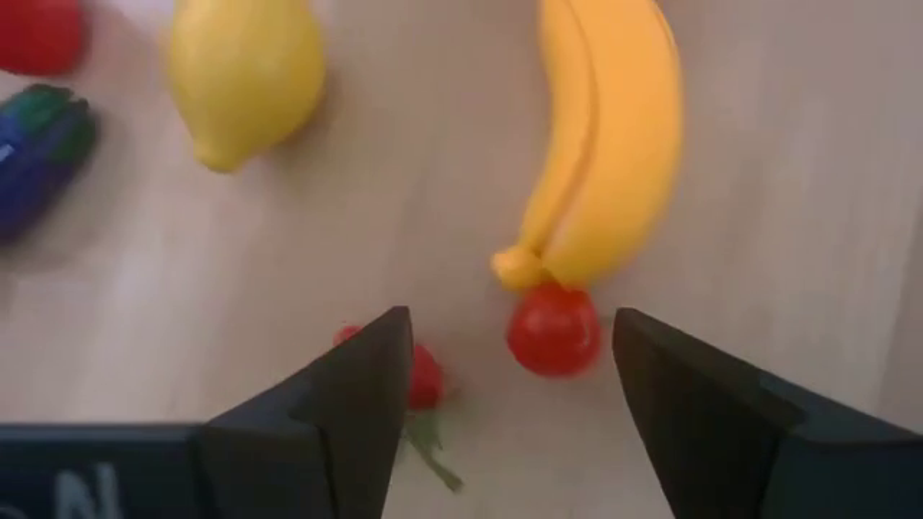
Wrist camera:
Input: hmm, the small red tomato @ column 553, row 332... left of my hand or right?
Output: Right
